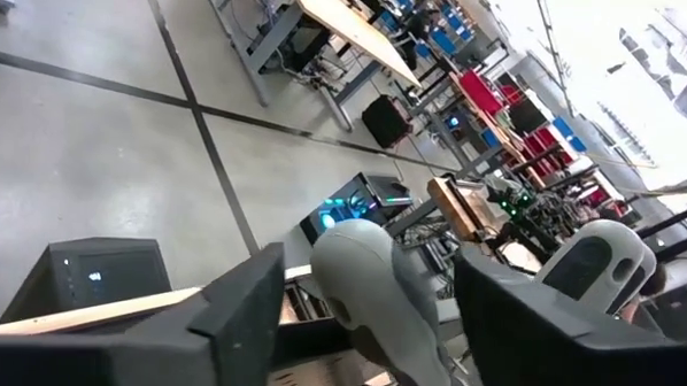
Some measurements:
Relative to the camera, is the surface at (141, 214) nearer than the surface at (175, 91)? yes
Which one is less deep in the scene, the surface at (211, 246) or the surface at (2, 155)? the surface at (2, 155)
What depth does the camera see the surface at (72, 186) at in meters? 1.17 m
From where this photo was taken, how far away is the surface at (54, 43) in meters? 1.46 m
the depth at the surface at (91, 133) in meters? 1.33 m
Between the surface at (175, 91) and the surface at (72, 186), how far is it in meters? 0.79 m
